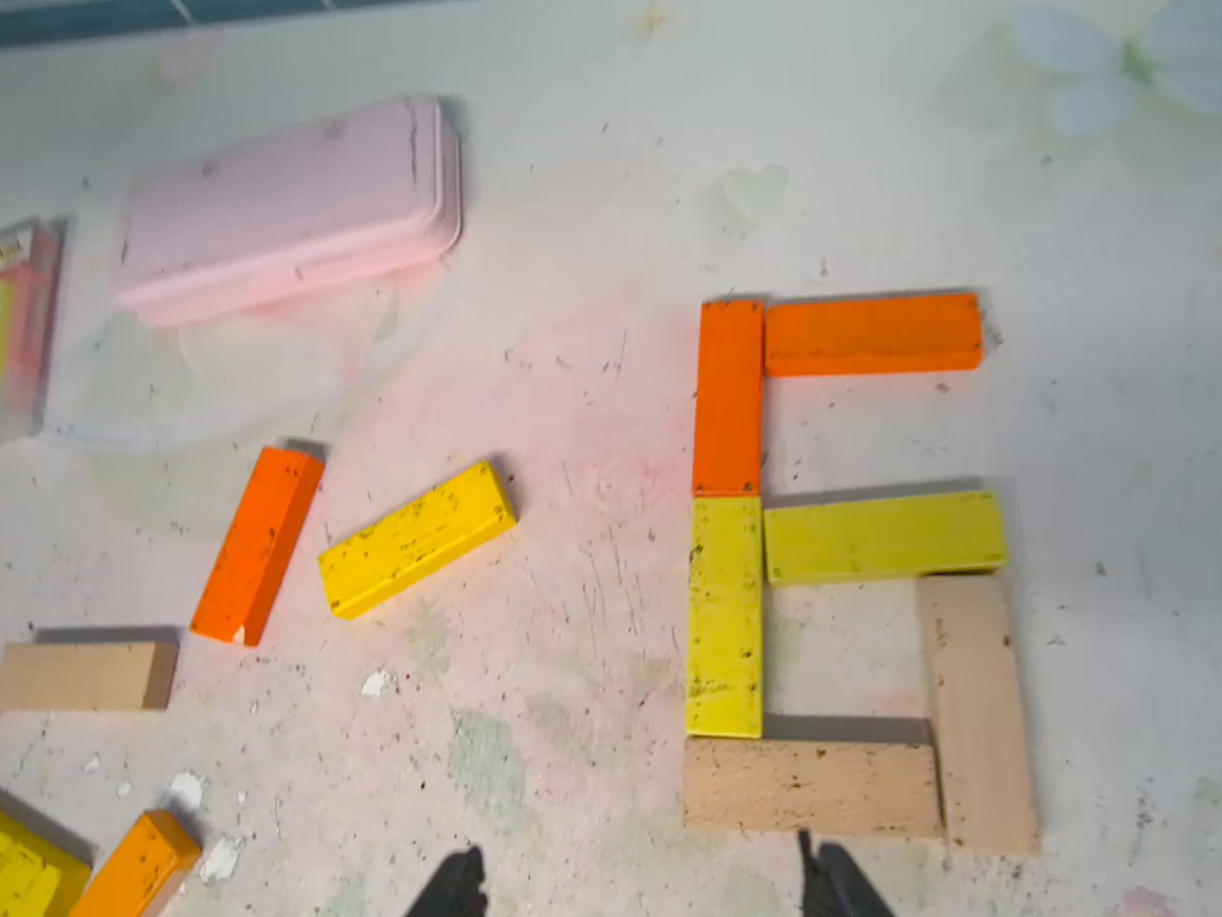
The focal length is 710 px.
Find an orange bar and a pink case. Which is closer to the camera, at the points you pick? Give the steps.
Orange bar: at (899, 333), depth ≈ 30.8 cm
Pink case: at (327, 202), depth ≈ 38.2 cm
Comparison: 30.8 < 38.2
Closer to the camera: orange bar
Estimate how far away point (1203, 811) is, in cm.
24.2
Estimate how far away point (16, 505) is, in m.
0.404
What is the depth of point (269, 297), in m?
0.402
